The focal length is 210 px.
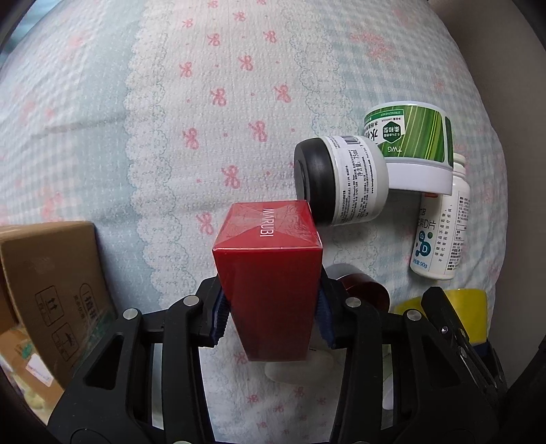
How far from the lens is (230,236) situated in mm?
80

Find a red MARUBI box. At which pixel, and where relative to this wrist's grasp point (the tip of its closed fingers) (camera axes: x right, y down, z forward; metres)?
[268, 273], offset (-0.001, -0.010, -0.054)

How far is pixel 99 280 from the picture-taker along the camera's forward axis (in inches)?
4.84

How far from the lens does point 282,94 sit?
14.2cm

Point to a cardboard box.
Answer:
[51,294]

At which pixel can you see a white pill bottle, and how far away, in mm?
(440, 236), 127 mm

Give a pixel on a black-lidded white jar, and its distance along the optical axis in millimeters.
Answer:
(338, 179), 98 millimeters

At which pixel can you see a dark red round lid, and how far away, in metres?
[365, 290], 0.118 metres

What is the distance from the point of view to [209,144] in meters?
0.137

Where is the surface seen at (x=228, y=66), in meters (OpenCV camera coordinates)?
(-0.035, -0.112, 0.135)

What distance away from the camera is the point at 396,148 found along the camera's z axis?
10.3 cm

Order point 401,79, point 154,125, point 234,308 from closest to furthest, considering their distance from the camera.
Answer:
point 234,308
point 154,125
point 401,79

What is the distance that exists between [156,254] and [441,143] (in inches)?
8.13

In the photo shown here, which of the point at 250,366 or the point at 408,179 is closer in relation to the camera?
the point at 408,179

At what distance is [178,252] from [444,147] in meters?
0.191

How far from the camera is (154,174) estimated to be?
13.4 cm

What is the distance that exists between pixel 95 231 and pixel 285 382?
208 millimetres

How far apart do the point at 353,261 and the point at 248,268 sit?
0.109m

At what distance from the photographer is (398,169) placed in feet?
0.337

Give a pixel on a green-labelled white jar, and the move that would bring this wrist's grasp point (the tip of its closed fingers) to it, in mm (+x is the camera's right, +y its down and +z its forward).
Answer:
[413, 143], offset (80, -72, -35)

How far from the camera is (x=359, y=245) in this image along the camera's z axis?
15.4cm

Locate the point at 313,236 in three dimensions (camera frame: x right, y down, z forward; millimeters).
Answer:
(16, 10, 80)

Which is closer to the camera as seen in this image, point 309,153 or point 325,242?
point 309,153
